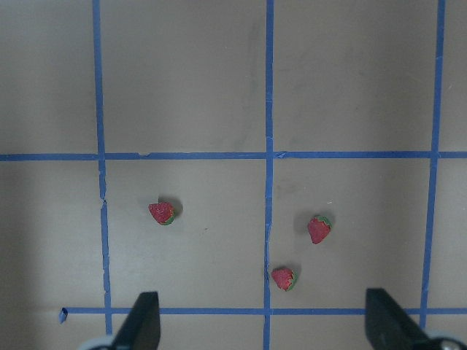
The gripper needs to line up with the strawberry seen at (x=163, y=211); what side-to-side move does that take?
Looks like 115 millimeters to the left.

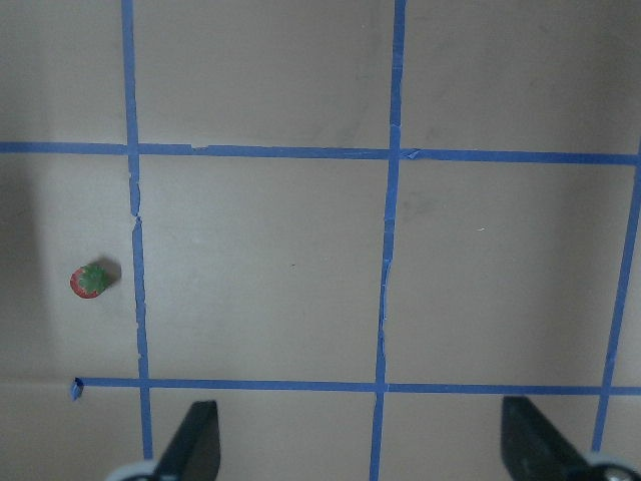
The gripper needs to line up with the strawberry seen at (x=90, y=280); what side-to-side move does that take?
Looks like 229 millimeters to the left.

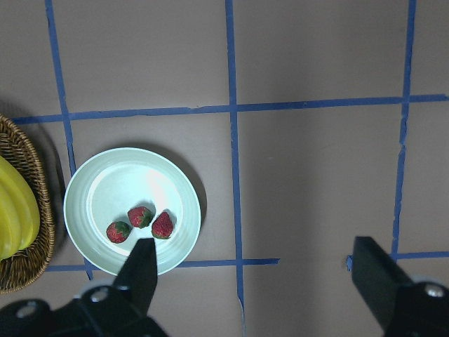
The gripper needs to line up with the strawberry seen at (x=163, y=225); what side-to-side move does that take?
Looks like 114 millimeters to the left.

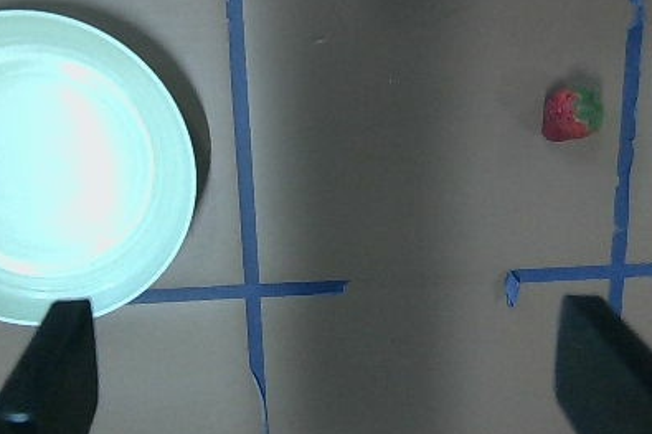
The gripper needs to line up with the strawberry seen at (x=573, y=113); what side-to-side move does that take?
Looks like 158 millimeters to the right.

